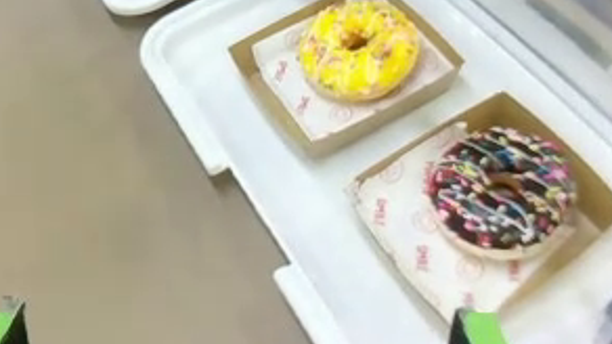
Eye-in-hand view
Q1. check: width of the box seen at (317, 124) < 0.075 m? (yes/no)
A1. No.

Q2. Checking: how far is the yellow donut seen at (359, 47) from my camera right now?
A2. Around 0.583 m.

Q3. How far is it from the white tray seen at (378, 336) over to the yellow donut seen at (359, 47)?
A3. Around 0.231 m.

